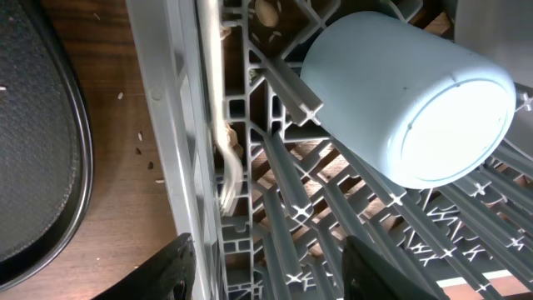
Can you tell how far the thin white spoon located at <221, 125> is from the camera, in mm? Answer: about 191 mm
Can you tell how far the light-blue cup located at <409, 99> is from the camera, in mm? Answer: about 103 mm
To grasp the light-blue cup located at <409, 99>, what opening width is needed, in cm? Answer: about 6.5 cm
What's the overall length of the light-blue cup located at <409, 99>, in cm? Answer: about 10.4 cm
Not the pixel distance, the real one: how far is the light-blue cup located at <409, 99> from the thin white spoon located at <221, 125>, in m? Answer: about 0.122 m
